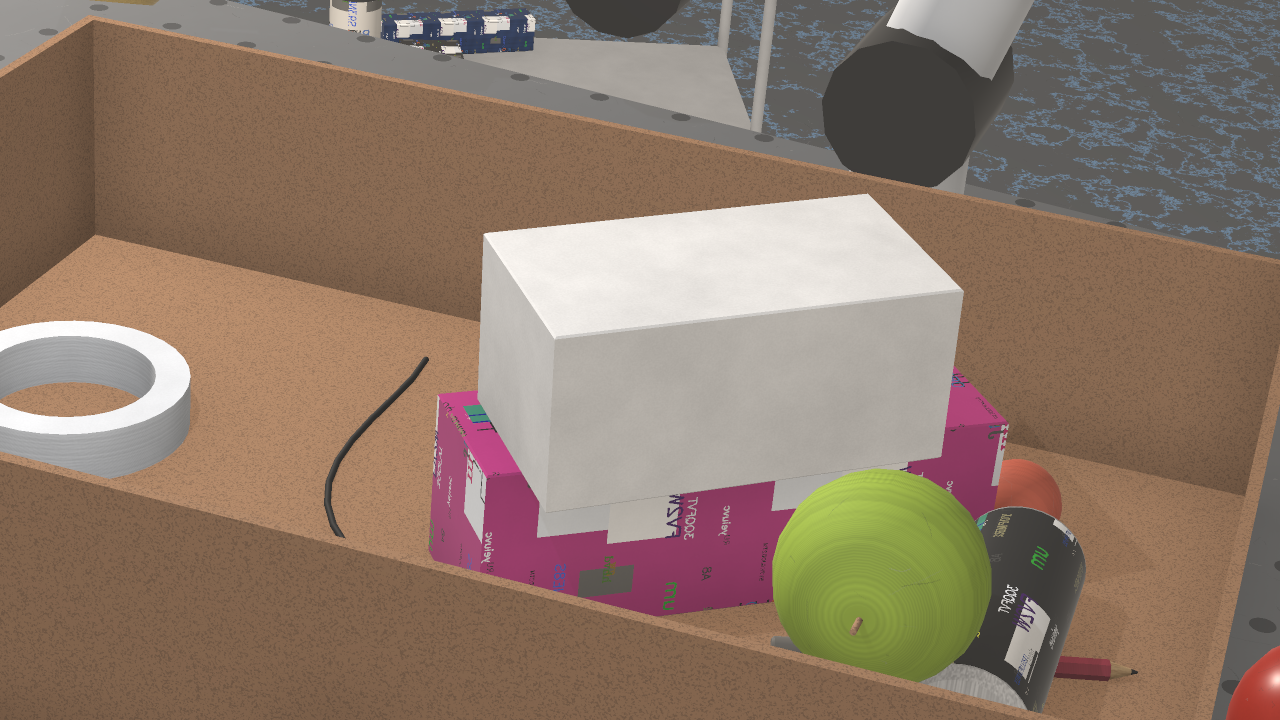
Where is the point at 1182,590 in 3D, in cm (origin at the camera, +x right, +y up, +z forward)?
(23.4, -9.9, 111.5)

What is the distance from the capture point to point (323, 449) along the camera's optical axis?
1157mm

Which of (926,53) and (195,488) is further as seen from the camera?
(926,53)

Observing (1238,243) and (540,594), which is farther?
(1238,243)

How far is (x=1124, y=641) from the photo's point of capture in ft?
3.525

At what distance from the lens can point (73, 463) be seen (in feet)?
3.636

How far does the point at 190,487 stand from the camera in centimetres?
111.8

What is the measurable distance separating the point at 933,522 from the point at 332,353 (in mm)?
412

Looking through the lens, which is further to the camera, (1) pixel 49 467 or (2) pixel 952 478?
(2) pixel 952 478

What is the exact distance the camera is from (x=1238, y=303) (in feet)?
3.788

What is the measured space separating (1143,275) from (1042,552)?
186 millimetres

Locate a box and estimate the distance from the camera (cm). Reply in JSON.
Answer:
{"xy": [713, 349], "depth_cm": 96.9}

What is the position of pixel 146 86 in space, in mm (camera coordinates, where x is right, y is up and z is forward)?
(-245, 136, 1284)

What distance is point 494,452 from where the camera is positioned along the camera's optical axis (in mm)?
1015

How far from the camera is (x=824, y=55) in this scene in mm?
4141

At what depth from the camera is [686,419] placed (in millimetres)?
981

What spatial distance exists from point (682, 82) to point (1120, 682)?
216.2cm

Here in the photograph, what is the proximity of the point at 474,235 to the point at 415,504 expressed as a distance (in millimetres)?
187
